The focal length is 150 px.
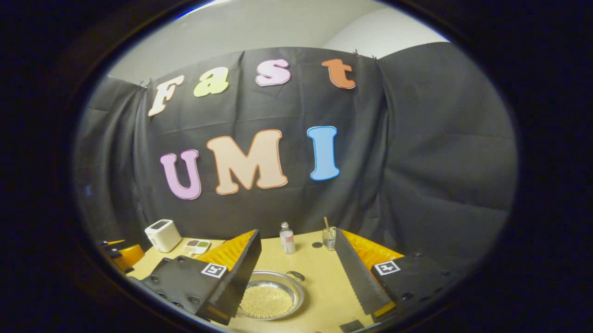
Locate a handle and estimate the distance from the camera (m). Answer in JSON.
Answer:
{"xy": [296, 274], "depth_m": 0.429}

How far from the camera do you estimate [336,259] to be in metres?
0.519

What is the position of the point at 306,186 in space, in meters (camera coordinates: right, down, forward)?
(0.048, 0.099, 0.784)

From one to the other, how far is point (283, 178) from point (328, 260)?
0.501 meters

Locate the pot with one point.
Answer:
[271,296]

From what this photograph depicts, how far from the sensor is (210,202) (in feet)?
2.238

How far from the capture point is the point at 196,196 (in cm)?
65.3

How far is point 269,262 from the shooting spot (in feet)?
1.761

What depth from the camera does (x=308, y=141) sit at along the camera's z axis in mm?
754

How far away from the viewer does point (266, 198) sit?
2.443ft

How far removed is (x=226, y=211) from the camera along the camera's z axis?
70.7cm

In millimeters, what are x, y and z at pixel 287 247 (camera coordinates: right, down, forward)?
(-47, 398, 587)

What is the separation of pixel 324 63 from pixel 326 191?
2.965 ft

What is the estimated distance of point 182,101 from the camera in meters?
0.565

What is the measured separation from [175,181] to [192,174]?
125 millimetres

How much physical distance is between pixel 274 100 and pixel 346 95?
0.438 metres
